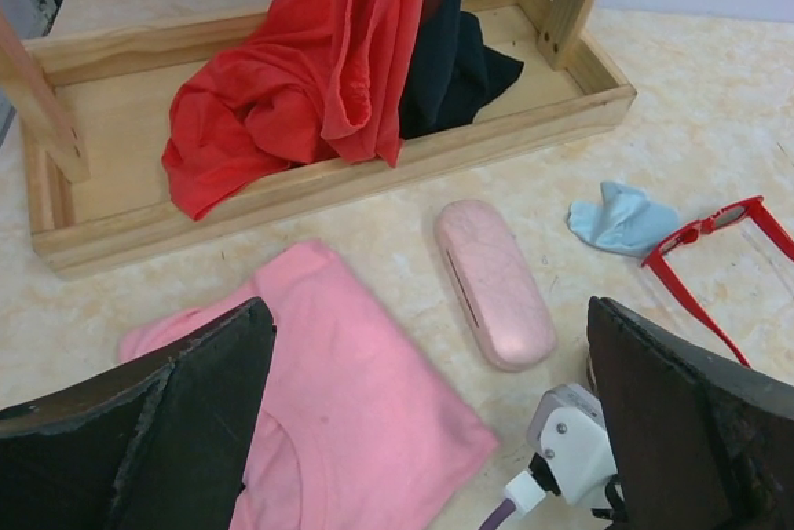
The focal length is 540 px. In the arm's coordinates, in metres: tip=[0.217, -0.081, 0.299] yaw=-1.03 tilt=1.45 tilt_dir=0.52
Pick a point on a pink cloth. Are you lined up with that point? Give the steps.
Pink cloth: pixel (363, 445)
Going straight down, the gripper lands at: (383, 478)
Offset right in the image ≈ -0.014 m
Offset up in the image ≈ 0.021 m
Image right, in the arm's axes = (cos(yaw), sin(yaw)) = (cos(-1.03), sin(-1.03)) = (0.515, -0.857)
Image up, in the arm's axes = (-sin(yaw), cos(yaw)) = (0.857, 0.515)
Move = offset right × image right + offset up × image up = -0.014 × (0.515, -0.857) + 0.021 × (0.857, 0.515) = (0.011, 0.023) m
New position = tip + move = (0.217, -0.081) + (0.011, 0.023) = (0.228, -0.058) m
Length of the move = √(0.011² + 0.023²) = 0.025 m
Lined up (within 0.02 m)? 0.025 ≥ 0.02, so no
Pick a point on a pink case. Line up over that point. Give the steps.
Pink case: pixel (498, 296)
Going straight down, the gripper lands at: (383, 478)
Offset right in the image ≈ 0.086 m
Offset up in the image ≈ 0.137 m
Image right, in the arm's axes = (cos(yaw), sin(yaw)) = (cos(-1.03), sin(-1.03)) = (0.515, -0.857)
Image up, in the arm's axes = (-sin(yaw), cos(yaw)) = (0.857, 0.515)
Move = offset right × image right + offset up × image up = 0.086 × (0.515, -0.857) + 0.137 × (0.857, 0.515) = (0.162, -0.003) m
New position = tip + move = (0.217, -0.081) + (0.162, -0.003) = (0.379, -0.084) m
Length of the move = √(0.162² + (-0.003)²) = 0.162 m
Lined up already (within 0.02 m)? 0.162 ≥ 0.02, so no
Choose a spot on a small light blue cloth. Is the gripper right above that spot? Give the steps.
Small light blue cloth: pixel (628, 225)
Going straight down, the gripper lands at: (383, 478)
Offset right in the image ≈ 0.228 m
Offset up in the image ≈ 0.236 m
Image right, in the arm's axes = (cos(yaw), sin(yaw)) = (cos(-1.03), sin(-1.03)) = (0.515, -0.857)
Image up, in the arm's axes = (-sin(yaw), cos(yaw)) = (0.857, 0.515)
Move = offset right × image right + offset up × image up = 0.228 × (0.515, -0.857) + 0.236 × (0.857, 0.515) = (0.320, -0.074) m
New position = tip + move = (0.217, -0.081) + (0.320, -0.074) = (0.537, -0.155) m
Length of the move = √(0.320² + (-0.074)²) = 0.328 m
Lined up (within 0.02 m)? 0.328 ≥ 0.02, so no
